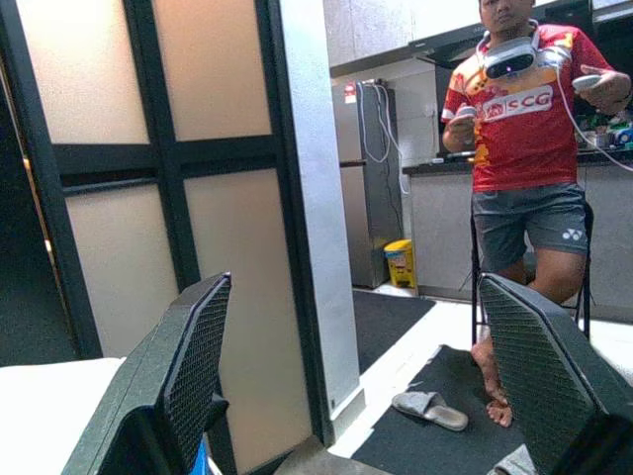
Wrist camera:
**how far is it the surface at column 300, row 379 to the surface at column 289, row 73
[A] 3353 mm [B] 1675 mm [C] 418 mm [D] 837 mm**
D

**What's the distance between the surface at column 573, row 328 and the surface at column 308, row 154?
[A] 1041 mm [B] 259 mm [C] 520 mm**
A

**Please report the distance between the lens and the surface at column 7, row 41.
[A] 1017 mm [B] 533 mm**
B

**distance camera the surface at column 588, row 47
[A] 2305 mm [B] 9427 mm [C] 4661 mm [D] 1140 mm**
D

**Farther one, the surface at column 308, row 154 or the surface at column 573, row 328?
[A] the surface at column 573, row 328 [B] the surface at column 308, row 154**
B

**How far is the surface at column 7, row 41 to the surface at column 588, row 47?
[A] 2535 mm [B] 4751 mm [C] 1352 mm**
C

**I'd like the distance from the camera to the surface at column 301, row 88.
[A] 230 mm [B] 1070 mm [C] 496 mm**
B

**How far is the surface at column 289, row 73 from where the picture was taken?
[A] 423 mm [B] 1032 mm [C] 661 mm [D] 1613 mm**
B

